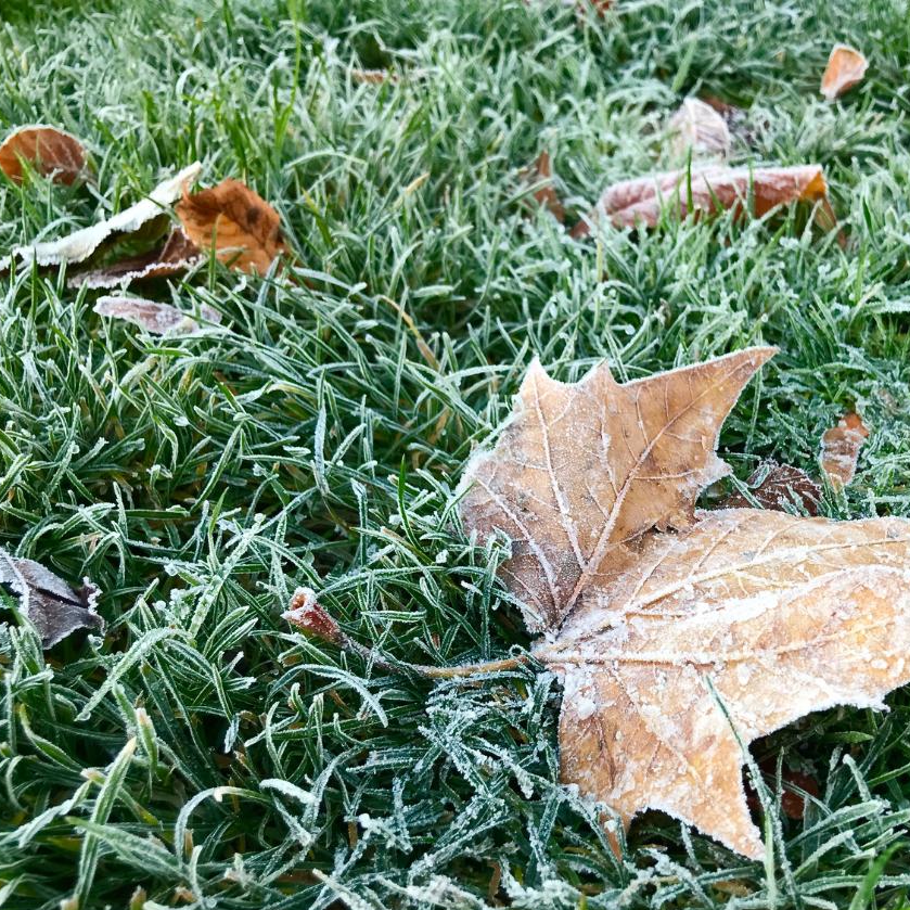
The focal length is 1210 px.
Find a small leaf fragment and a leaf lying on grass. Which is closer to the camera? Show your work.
Small leaf fragment: pixel (233, 226), depth ≈ 48.7 cm
Leaf lying on grass: pixel (699, 591), depth ≈ 36.8 cm
Compare the depths: 36.8 < 48.7
Answer: leaf lying on grass
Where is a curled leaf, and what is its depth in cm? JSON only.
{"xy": [710, 194], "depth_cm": 52.5}
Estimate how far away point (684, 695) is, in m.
0.350
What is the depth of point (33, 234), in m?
0.492
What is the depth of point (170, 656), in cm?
36.6
